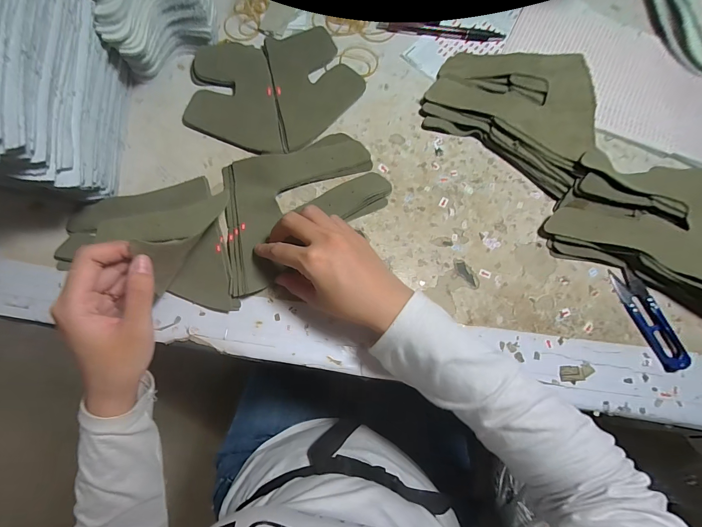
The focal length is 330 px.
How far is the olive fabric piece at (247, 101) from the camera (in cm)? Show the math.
Opposite edges: (235, 42), (236, 146)
Real size ≈ 11.6 cm
Apparent size = √((236 − 235)² + (146 − 42)²) = 104 px
Distance from the camera = focal length × real size ÷ apparent size = 330 × 11.6 ÷ 104 = 36.8 cm
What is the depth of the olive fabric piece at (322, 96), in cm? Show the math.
Opposite edges: (269, 37), (295, 150)
Real size ≈ 13.1 cm
Apparent size = √((295 − 269)² + (150 − 37)²) = 116 px
Distance from the camera = focal length × real size ÷ apparent size = 330 × 13.1 ÷ 116 = 37.3 cm
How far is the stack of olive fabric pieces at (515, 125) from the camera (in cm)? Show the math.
Opposite edges: (422, 125), (595, 125)
Real size ≈ 18.6 cm
Apparent size = 595 − 422 = 173 px
Distance from the camera = focal length × real size ÷ apparent size = 330 × 18.6 ÷ 173 = 35.5 cm
